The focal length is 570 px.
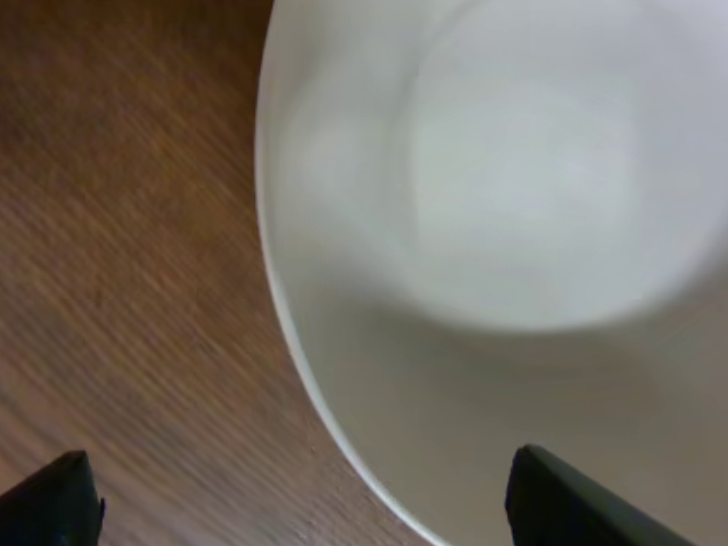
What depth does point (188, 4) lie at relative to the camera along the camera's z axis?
138mm

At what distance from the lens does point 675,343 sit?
18.9cm

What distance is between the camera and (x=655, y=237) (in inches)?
7.55

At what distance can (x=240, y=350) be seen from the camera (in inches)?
5.94

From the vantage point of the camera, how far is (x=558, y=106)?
175 mm

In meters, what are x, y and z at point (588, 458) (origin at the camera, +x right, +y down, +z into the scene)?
(0.066, 0.055, 0.173)

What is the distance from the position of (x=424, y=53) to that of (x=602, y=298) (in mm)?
96

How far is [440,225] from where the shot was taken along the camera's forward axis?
167mm

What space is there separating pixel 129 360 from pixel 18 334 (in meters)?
0.03

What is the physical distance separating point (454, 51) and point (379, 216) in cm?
5.1

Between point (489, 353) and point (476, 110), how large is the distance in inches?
2.86

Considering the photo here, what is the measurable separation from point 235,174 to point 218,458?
0.08 meters

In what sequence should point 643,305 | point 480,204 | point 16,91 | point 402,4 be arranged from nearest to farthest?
point 16,91
point 402,4
point 480,204
point 643,305

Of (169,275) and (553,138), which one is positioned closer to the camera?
(169,275)

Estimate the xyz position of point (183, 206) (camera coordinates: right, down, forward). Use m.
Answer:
(-0.047, -0.017, 0.142)

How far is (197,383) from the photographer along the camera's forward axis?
148 mm

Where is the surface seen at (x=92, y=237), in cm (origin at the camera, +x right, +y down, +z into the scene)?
(-6.8, -0.9, 13.5)

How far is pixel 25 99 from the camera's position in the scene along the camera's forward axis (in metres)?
0.13

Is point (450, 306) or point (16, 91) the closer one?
point (16, 91)

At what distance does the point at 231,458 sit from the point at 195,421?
0.049 ft

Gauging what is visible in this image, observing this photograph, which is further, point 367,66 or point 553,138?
point 553,138

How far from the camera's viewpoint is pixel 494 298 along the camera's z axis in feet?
0.58

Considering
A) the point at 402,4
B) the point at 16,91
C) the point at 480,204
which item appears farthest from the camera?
the point at 480,204
